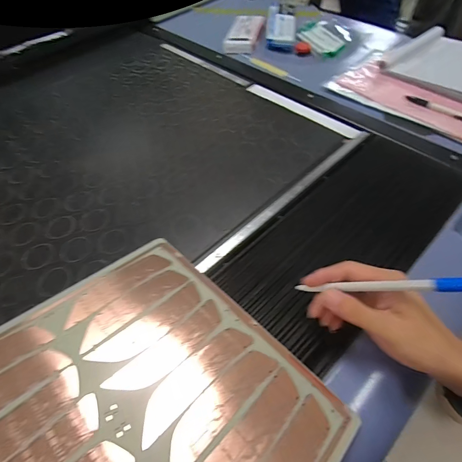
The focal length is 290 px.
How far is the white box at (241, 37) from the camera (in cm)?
74.3
